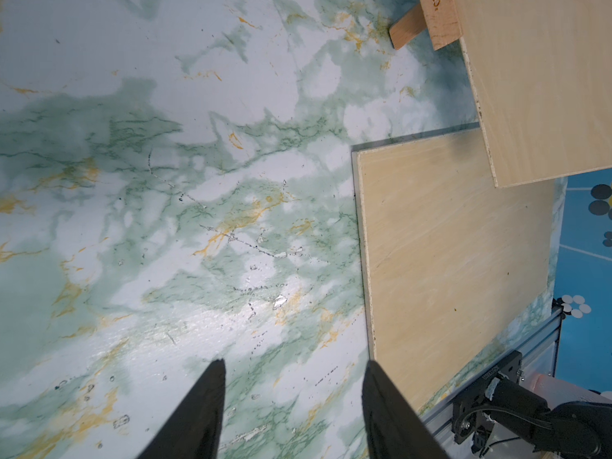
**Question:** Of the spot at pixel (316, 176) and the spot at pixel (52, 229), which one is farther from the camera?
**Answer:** the spot at pixel (316, 176)

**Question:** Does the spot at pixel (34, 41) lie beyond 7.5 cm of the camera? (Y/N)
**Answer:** Y

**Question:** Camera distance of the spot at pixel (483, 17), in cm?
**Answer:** 20.4 cm

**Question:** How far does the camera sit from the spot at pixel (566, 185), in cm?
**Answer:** 59.8 cm

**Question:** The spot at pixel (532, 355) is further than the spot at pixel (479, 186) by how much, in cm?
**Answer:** 20.5 cm

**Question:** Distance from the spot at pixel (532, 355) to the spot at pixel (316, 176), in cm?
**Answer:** 61.5 cm

